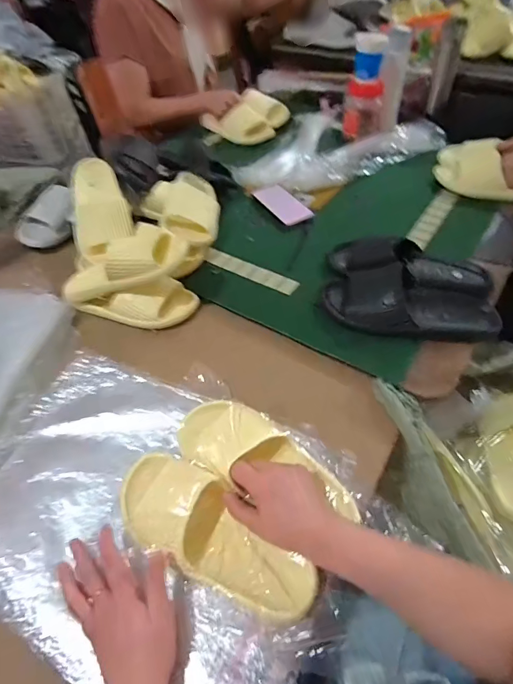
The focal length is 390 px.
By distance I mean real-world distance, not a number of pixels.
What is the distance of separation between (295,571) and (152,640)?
0.152m

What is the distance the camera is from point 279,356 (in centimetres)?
64.4

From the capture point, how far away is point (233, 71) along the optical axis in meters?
1.826

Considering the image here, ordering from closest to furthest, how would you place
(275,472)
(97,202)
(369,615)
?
(275,472)
(369,615)
(97,202)

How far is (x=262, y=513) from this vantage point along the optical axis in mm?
415

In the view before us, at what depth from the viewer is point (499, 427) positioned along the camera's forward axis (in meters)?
0.708

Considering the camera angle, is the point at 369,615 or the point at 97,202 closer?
the point at 369,615

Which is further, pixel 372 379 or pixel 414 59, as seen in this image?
pixel 414 59

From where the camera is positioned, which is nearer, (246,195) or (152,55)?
(246,195)

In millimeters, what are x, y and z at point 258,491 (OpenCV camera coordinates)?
(3, 161, 424)

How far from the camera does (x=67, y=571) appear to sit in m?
0.426

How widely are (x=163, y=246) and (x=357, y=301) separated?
0.347m

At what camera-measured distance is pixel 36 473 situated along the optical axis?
515 millimetres

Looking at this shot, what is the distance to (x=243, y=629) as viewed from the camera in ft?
1.322

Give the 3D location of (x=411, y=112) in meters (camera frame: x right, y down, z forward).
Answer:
(0.458, -0.680, 1.164)

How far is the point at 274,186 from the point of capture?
0.919 m

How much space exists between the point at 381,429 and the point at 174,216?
20.32 inches

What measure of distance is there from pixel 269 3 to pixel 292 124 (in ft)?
2.009

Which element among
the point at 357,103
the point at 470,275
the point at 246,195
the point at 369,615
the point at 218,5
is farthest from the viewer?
the point at 218,5

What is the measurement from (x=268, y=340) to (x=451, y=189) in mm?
570

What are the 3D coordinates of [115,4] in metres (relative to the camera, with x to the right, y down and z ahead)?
(-0.360, -0.861, 1.004)

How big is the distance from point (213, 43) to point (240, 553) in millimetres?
1423

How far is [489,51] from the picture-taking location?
1142 millimetres
